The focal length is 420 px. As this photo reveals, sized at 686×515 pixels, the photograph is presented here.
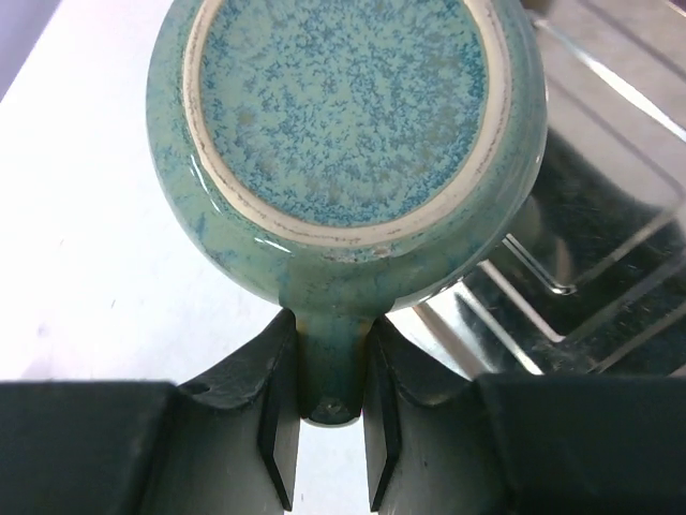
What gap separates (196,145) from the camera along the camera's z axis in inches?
3.97

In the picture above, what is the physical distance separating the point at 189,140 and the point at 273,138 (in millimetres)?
21

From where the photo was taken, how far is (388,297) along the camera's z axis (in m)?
0.11

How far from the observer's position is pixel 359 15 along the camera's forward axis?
0.10 meters

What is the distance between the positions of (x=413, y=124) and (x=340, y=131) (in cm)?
1.7

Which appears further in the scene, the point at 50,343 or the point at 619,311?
the point at 50,343

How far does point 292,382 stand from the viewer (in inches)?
4.28

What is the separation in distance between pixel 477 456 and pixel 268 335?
0.07 meters

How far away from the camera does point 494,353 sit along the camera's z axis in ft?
0.89

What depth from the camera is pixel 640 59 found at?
24.2 cm

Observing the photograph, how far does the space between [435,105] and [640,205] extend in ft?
0.67

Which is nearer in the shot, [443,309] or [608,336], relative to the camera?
[608,336]

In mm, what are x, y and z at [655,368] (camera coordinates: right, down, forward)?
(178, 63, 235)

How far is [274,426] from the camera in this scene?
8.0 centimetres

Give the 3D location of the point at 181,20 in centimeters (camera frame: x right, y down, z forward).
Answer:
(-4.0, -5.9, 10.5)

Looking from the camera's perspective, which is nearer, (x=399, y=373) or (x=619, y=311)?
(x=399, y=373)

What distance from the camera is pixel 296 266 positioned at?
100 millimetres

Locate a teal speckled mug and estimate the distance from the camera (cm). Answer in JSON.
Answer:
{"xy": [343, 119], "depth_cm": 10.1}
